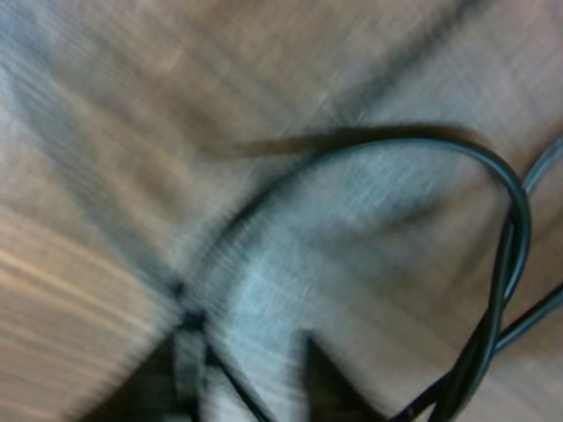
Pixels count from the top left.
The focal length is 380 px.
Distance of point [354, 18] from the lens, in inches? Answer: 3.1 inches.
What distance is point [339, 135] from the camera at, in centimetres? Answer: 9.5 centimetres.
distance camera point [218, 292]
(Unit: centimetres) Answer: 12.4 centimetres.
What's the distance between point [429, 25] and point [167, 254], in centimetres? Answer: 8.7 centimetres.
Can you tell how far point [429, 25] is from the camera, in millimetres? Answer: 82 millimetres.
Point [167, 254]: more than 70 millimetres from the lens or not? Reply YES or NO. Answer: YES.
